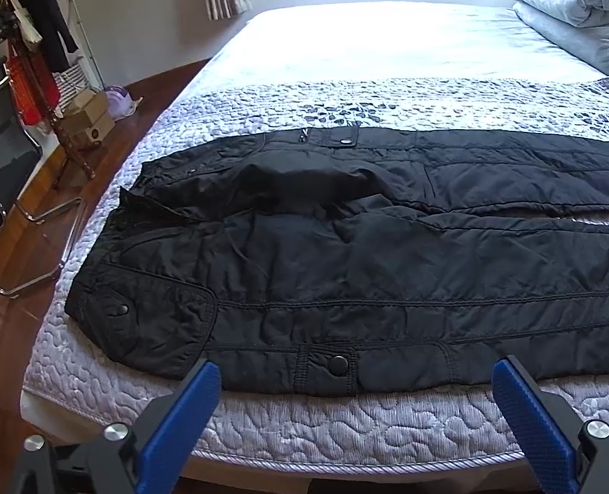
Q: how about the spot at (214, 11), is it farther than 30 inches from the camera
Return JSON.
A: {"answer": true}
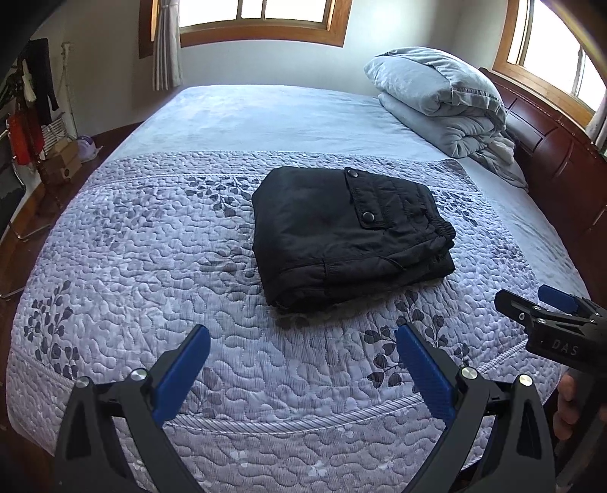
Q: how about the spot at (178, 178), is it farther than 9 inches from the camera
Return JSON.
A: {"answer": true}
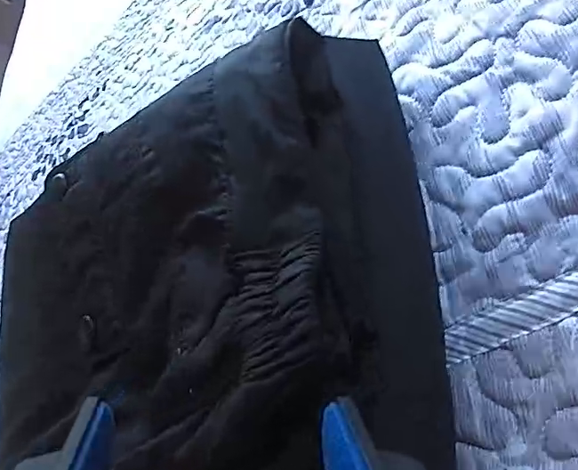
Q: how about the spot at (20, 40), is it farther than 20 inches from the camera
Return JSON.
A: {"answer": true}
